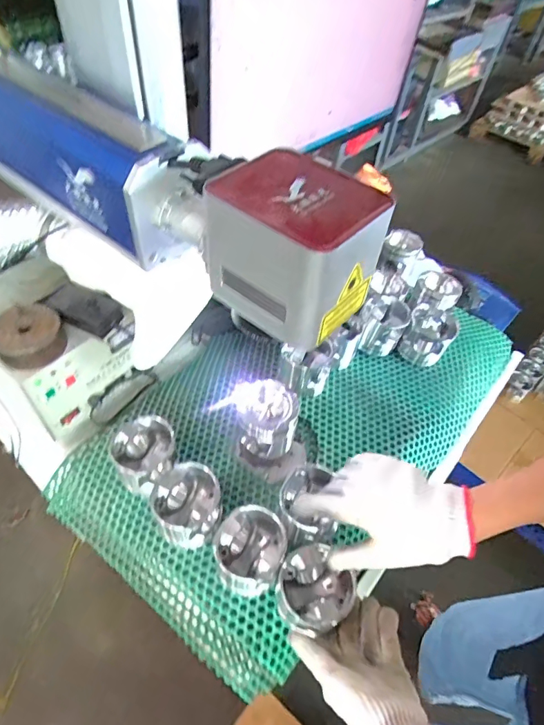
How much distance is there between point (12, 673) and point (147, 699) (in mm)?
329

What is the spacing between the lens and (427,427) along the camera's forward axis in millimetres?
688

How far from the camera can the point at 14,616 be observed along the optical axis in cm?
111.4

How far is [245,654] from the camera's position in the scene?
47.7cm

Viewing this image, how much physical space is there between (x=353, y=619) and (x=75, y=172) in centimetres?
55.6

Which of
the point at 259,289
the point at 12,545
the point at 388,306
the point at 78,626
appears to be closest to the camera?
the point at 259,289

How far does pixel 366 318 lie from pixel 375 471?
1.048 feet

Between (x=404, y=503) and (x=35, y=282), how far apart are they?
575mm

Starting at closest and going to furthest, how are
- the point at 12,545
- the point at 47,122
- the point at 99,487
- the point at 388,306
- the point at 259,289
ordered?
the point at 259,289, the point at 47,122, the point at 99,487, the point at 388,306, the point at 12,545

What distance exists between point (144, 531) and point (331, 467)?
10.14 inches

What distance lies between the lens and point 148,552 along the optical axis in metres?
0.534

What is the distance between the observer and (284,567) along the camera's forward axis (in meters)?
0.474

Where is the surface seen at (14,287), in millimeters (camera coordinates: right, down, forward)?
(-369, -107, 635)

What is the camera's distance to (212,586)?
1.677 feet

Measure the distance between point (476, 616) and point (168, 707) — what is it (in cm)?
78.3

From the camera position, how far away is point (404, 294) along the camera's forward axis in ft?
2.507

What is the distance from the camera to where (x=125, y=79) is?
0.482 meters

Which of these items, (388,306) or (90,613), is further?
(90,613)

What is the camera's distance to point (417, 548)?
406 millimetres

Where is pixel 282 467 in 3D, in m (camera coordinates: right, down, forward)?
(0.015, 0.147, 0.623)

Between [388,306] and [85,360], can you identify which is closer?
[85,360]

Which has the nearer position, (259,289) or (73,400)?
(259,289)

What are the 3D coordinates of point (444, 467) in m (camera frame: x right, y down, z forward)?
(0.269, 0.163, 0.694)
